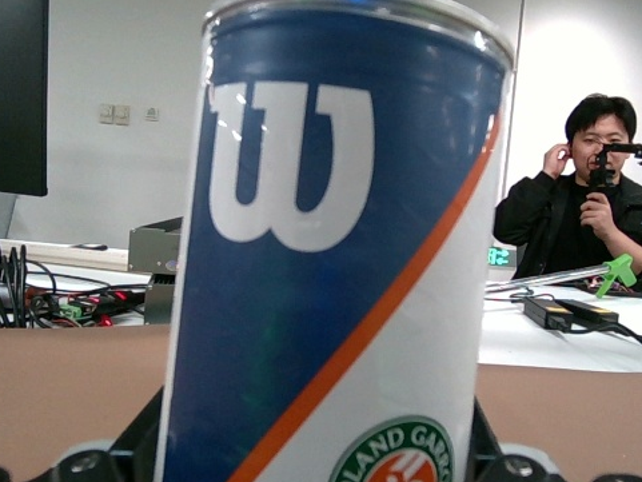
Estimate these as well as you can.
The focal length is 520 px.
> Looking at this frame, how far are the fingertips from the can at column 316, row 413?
roughly 3.1 in
